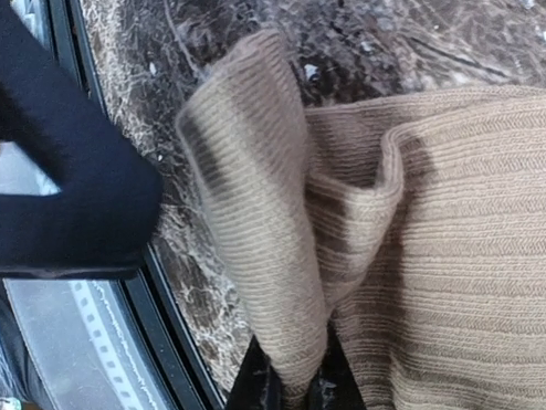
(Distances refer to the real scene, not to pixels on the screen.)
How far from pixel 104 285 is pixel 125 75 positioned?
0.367ft

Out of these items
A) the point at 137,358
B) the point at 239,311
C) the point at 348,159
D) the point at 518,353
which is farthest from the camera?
the point at 137,358

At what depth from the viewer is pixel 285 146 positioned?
0.220 feet

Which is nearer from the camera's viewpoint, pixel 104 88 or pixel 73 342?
pixel 104 88

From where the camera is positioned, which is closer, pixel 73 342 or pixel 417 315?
pixel 417 315

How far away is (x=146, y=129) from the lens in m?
0.140

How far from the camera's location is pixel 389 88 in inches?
3.04

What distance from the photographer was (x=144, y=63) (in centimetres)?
13.5

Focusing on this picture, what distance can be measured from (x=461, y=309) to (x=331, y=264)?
29 mm

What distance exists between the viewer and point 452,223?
68 mm

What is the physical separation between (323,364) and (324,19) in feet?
0.250

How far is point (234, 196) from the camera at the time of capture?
6.4 centimetres

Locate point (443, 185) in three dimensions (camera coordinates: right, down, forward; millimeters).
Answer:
(33, -4, 68)

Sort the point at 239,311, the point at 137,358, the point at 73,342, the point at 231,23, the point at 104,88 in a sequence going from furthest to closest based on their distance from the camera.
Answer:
the point at 73,342, the point at 137,358, the point at 104,88, the point at 239,311, the point at 231,23

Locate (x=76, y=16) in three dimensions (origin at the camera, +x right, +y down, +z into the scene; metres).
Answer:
(-0.108, -0.104, 0.172)

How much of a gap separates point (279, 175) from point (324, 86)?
0.035 m

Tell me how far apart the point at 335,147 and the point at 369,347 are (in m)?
0.049

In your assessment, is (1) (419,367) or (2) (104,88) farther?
(2) (104,88)

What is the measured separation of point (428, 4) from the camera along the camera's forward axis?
0.067 meters

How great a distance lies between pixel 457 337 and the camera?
2.73 inches

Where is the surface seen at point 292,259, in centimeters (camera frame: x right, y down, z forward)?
(0.3, 0.9, 6.5)

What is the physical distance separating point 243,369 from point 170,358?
11.8 cm

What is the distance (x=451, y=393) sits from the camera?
0.072m
